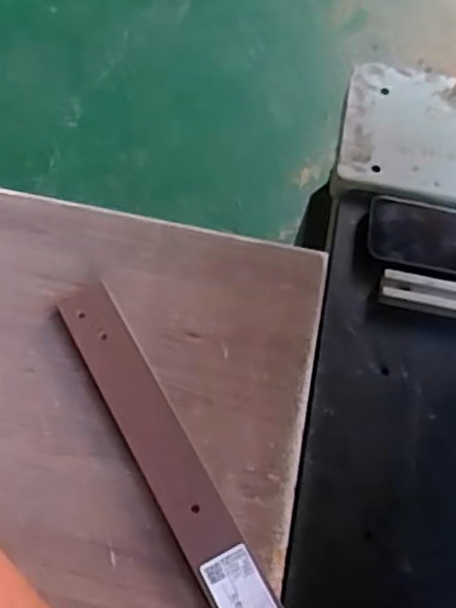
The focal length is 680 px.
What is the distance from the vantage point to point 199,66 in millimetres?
1839

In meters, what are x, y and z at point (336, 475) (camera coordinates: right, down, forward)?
(0.094, 0.149, 0.592)

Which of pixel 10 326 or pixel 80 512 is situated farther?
pixel 10 326

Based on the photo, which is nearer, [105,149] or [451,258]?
[451,258]

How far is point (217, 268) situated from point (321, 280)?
10.2 centimetres

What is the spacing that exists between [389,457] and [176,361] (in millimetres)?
208

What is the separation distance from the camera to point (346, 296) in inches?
26.24

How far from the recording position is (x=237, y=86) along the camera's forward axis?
182.3 cm

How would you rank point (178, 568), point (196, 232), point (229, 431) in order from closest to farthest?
point (178, 568), point (229, 431), point (196, 232)

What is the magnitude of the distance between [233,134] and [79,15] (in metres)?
0.558

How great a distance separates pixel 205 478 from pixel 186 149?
129.6cm

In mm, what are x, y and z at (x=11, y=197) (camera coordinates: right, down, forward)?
(-222, -109, 690)

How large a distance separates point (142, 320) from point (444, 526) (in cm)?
32.2

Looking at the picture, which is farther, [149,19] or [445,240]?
[149,19]

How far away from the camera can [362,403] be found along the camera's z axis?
24.53 inches

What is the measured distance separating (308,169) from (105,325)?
1.175 meters

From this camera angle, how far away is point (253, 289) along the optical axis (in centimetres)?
66.0

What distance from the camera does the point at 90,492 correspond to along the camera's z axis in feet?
1.863

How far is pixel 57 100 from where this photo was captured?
1730 mm

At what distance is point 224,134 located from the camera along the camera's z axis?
1758 millimetres

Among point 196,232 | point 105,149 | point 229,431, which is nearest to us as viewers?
point 229,431

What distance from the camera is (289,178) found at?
1.683 meters

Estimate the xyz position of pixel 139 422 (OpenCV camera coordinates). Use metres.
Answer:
(-0.077, 0.104, 0.586)
